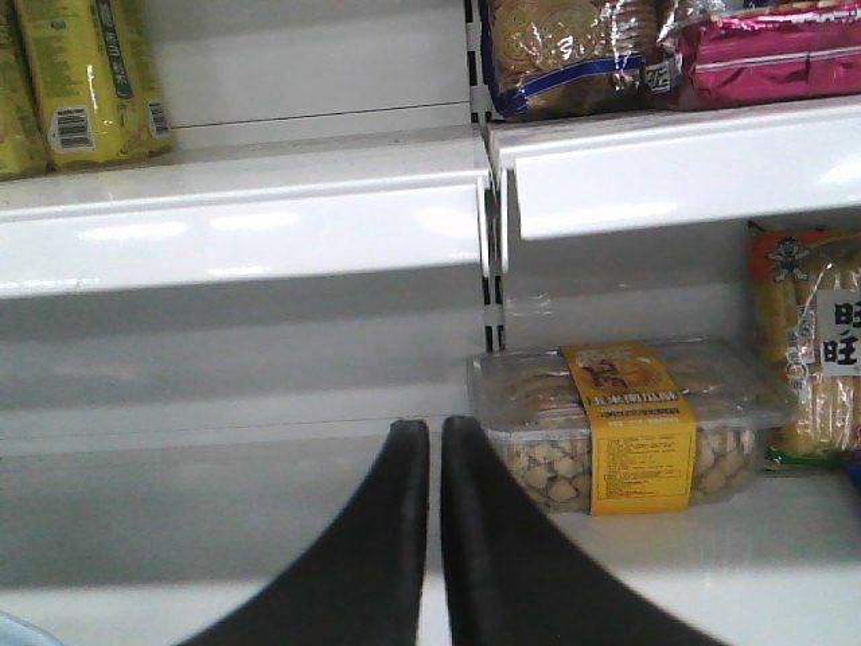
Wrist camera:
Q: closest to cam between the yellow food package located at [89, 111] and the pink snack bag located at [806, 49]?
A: the pink snack bag
